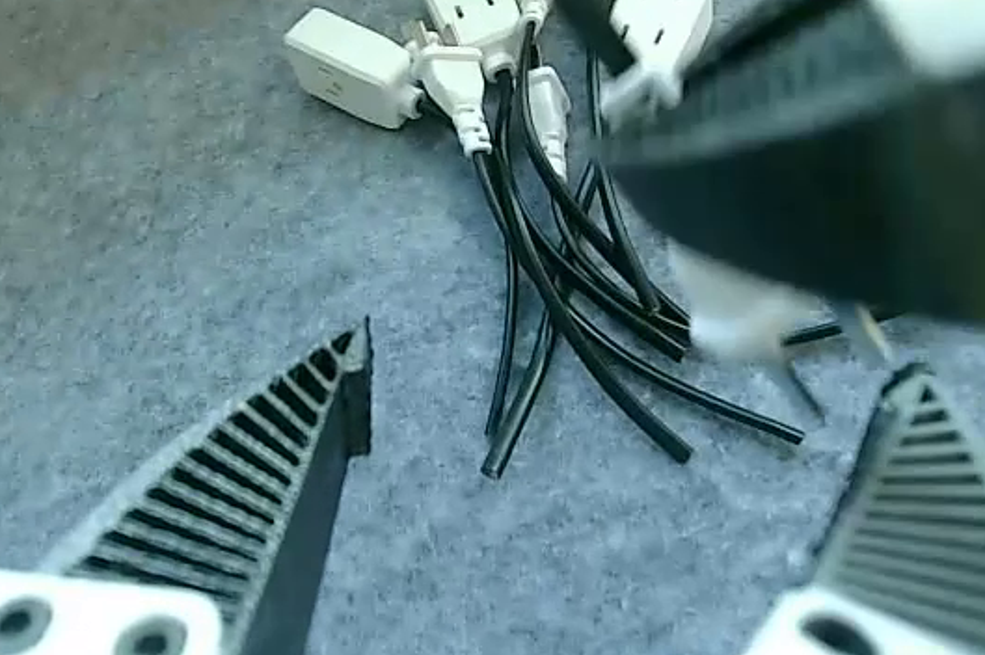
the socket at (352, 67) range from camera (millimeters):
295
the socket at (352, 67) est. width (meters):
0.031
